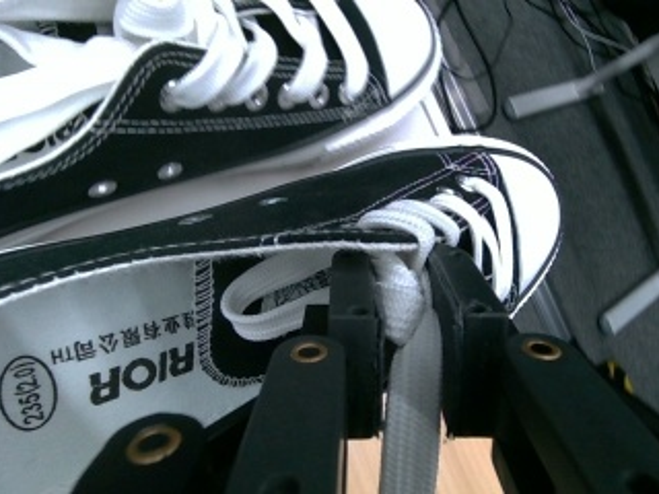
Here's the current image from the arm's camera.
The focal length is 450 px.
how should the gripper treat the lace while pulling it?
Keep a firm grip and pull slowly so it doesn't slip or snag.
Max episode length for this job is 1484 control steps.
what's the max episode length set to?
It's set to 1484 control steps.
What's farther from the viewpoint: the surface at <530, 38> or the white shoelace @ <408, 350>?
the surface at <530, 38>
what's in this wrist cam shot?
A black gripper is holding a white lace on one of two black and white sneakers, with a dark grey floor in the background.
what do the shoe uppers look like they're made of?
They look like black canvas fabric with pale stitching.
